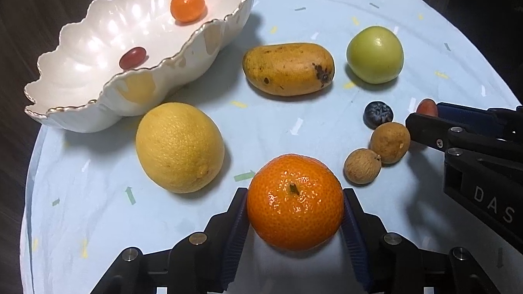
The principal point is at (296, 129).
Operator: Estimate the camera-relative 3D coordinates of the lemon. Units: millimetres. Axes: x forward, y right, z up.
Robot: 113, -59, -7
Operator: The camera defines the axes x forward, y right, z up. What's the position of the blueberry relative to it in millimetres?
Robot: 162, 59, 14
Operator: Roughly where is the mango relative to the camera, in millimetres? Use x forward, y right, z up for the axes and give x, y, z.
Robot: 163, -4, 45
Operator: quick one: x, y, z of the green apple from the camera in millimetres? axes x forward, y right, z up.
Robot: 165, 60, 59
